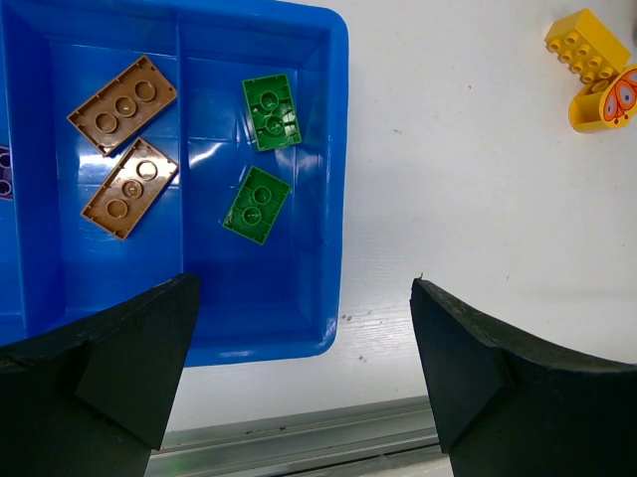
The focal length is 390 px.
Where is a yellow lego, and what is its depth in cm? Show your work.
Location: (582, 44)
Edges: (560, 20), (613, 76)
Size in pixels = √((613 - 560)² + (76 - 20)²) = 77 px
True size ≈ 6.8 cm
Depth = focal length × true size / size in pixels = 390 × 6.8 / 77 = 34.4 cm
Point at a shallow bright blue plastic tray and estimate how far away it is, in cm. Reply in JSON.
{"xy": [271, 293], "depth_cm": 30.3}
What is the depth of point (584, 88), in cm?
36.1
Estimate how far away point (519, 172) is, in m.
0.357
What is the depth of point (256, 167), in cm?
26.6
